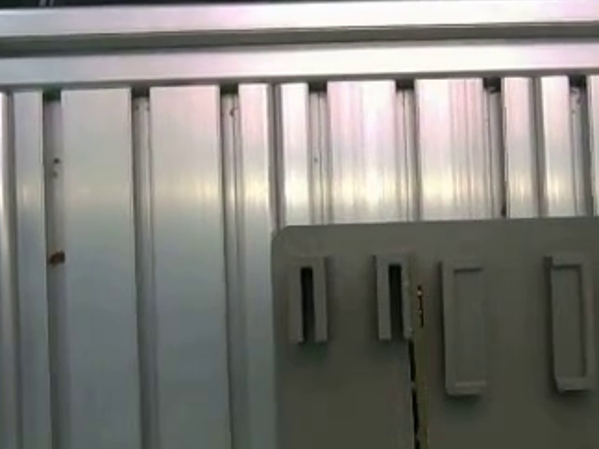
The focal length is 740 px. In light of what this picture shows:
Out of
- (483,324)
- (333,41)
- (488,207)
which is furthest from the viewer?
(333,41)

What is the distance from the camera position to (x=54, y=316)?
0.343m

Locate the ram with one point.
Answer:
[416,403]

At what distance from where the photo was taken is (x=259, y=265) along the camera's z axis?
1.096 feet

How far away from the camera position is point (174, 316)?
1.098 feet

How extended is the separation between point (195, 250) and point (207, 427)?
0.261 ft

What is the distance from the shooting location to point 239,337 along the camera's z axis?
0.334 m

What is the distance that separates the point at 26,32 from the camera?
0.347 meters

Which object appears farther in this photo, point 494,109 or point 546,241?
point 494,109

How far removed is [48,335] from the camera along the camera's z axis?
0.340 metres

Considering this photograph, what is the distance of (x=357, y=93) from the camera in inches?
13.27

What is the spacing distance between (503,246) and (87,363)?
192 millimetres

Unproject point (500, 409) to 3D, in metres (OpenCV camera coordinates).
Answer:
(0.088, 0.081, 0.310)

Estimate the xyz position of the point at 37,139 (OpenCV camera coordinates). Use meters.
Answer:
(-0.117, -0.038, 0.347)

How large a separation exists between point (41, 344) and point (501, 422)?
0.208 metres

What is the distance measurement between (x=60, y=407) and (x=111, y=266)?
67 millimetres

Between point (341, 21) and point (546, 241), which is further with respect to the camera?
point (341, 21)

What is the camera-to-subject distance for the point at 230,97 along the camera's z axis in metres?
0.348
